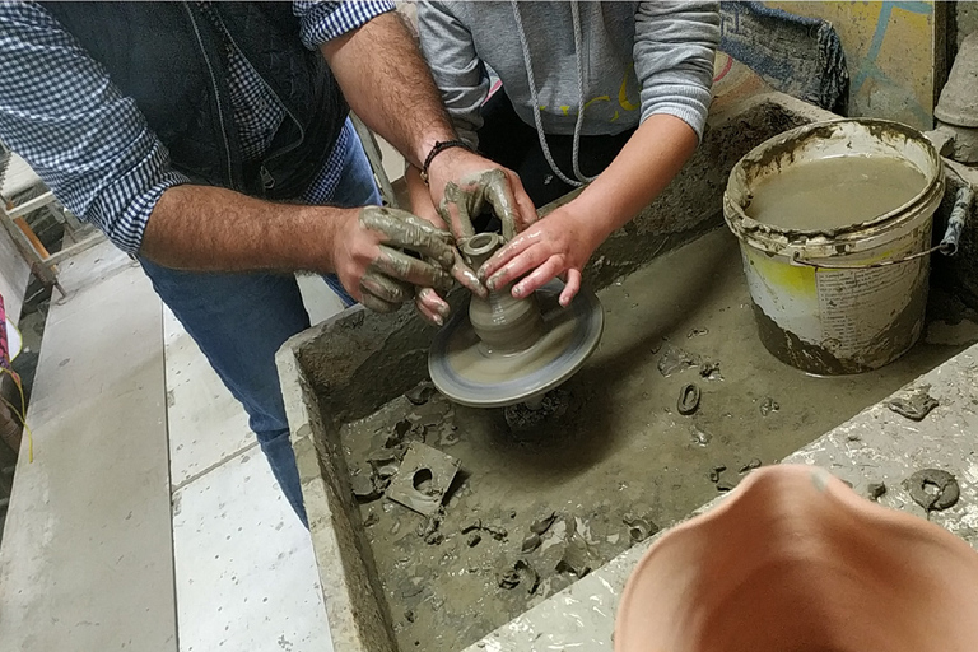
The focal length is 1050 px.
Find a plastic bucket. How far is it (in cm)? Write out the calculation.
Location: (843, 261)
Endpoints: (833, 373), (841, 121)
Apparent span = √((841 − 833)² + (373 − 121)²) = 252 px
True span ≈ 34.3 cm
Distance = focal length × true span / apparent span = 1050 × 34.3 / 252 = 142.9 cm
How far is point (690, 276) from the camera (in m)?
1.745
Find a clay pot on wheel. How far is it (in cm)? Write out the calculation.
Location: (501, 306)
Endpoints: (474, 236), (517, 352)
Apparent span = √((517 − 474)² + (352 − 236)²) = 124 px
True span ≈ 16.8 cm
Distance = focal length × true span / apparent span = 1050 × 16.8 / 124 = 142.3 cm
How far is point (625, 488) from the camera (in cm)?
144.3
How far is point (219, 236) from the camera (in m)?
1.383
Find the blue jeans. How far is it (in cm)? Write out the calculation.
Location: (257, 327)
Endpoints: (292, 507), (349, 125)
Apparent span = √((349 − 292)² + (507 − 125)²) = 386 px
True span ≈ 61.0 cm
Distance = focal length × true span / apparent span = 1050 × 61.0 / 386 = 165.9 cm
